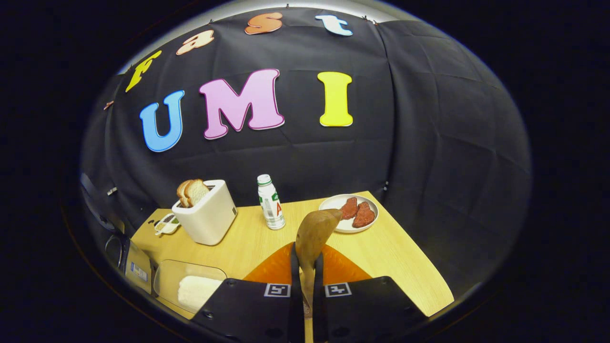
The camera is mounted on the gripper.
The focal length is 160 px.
Locate the wooden spoon with one point. 311,238
Give the 3D distance separating the point at 270,145 and the point at 408,106. Answer in a sentence. The distance is about 75.3 centimetres.
Give me the depth of the bottle located at 270,202. Tell me briefly. Somewhere near 43.6 centimetres.
